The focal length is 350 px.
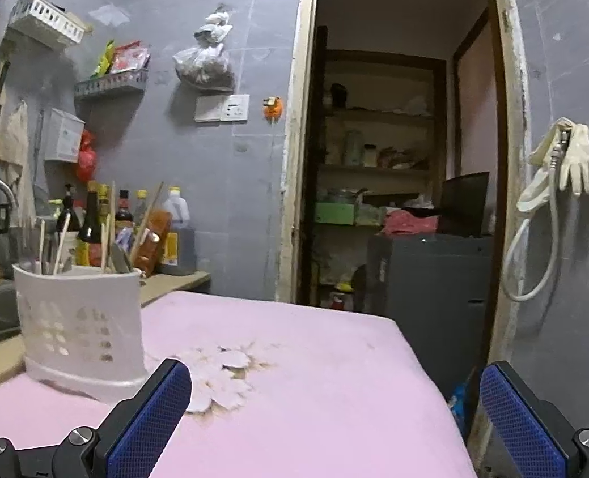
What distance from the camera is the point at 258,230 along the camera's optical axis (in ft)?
3.33

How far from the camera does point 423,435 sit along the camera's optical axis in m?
0.26

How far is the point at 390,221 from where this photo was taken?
6.527 feet

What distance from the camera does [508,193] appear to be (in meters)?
0.95

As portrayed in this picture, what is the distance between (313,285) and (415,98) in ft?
4.64

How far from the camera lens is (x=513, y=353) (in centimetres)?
92.2

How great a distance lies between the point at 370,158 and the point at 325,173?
1.019ft

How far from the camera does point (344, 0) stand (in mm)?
1825

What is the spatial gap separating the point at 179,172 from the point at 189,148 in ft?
0.26

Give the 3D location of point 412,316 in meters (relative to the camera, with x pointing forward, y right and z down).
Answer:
(1.313, 0.468, 0.310)

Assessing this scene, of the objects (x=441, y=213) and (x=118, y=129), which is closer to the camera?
(x=118, y=129)

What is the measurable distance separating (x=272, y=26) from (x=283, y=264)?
0.76 meters

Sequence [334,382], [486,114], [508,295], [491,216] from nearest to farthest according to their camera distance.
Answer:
[334,382] < [508,295] < [491,216] < [486,114]

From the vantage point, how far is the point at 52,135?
0.85 metres

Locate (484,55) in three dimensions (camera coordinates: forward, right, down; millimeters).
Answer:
(1434, 950, -983)

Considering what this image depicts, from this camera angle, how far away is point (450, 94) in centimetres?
199.0

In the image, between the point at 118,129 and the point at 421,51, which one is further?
the point at 421,51

